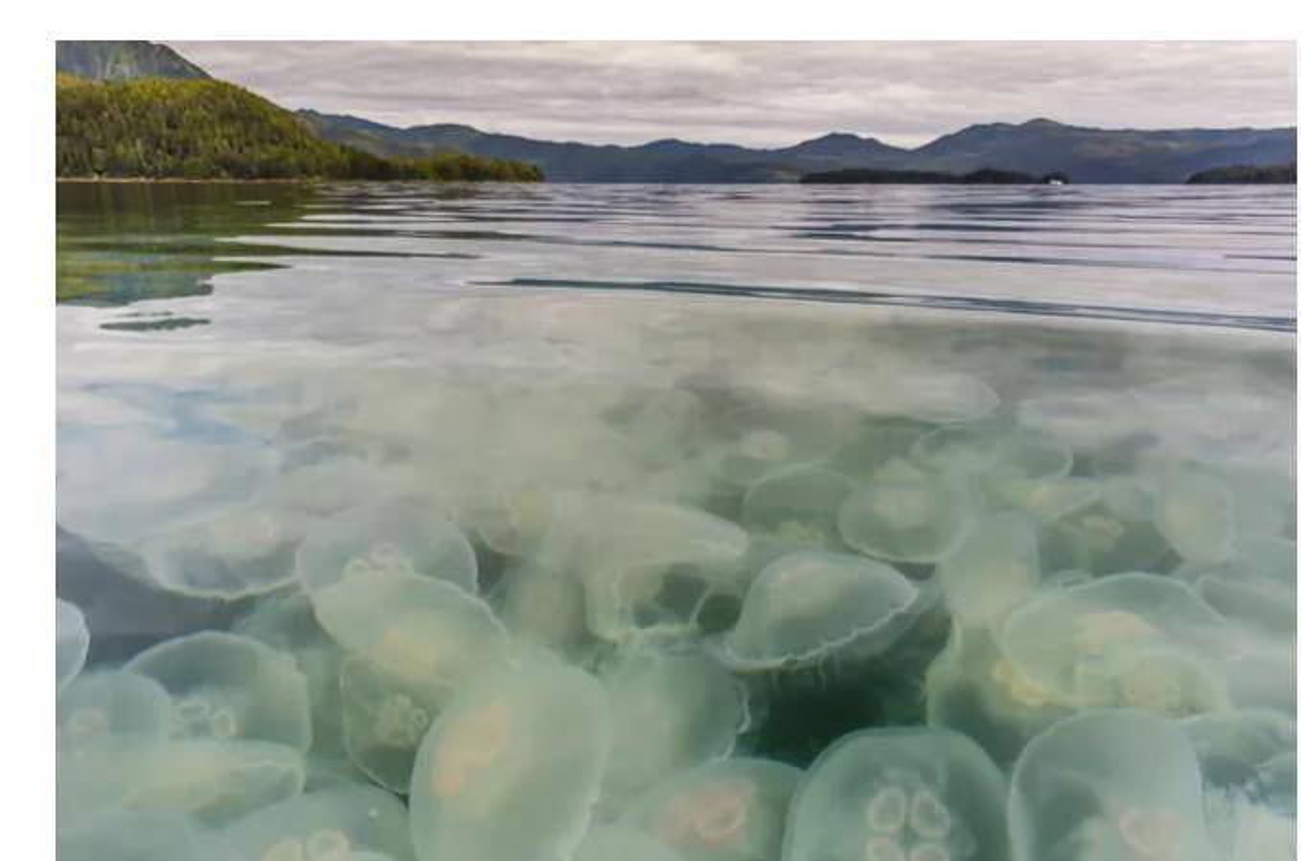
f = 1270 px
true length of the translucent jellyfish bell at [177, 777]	20.0cm
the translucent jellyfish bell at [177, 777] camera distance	102.9cm
